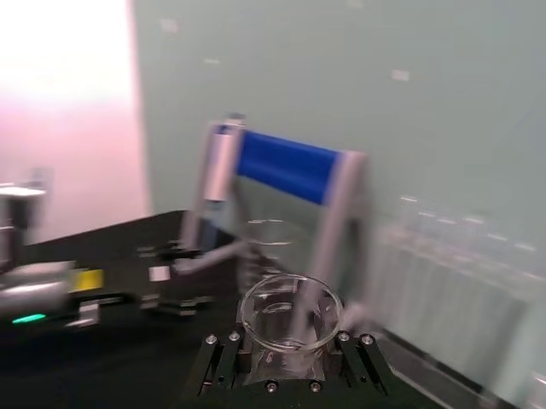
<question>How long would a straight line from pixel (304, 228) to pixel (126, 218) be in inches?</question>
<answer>29.1 inches</answer>
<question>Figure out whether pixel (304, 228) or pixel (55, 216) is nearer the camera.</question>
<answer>pixel (304, 228)</answer>
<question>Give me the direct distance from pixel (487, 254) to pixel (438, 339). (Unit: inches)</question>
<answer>6.7 inches</answer>
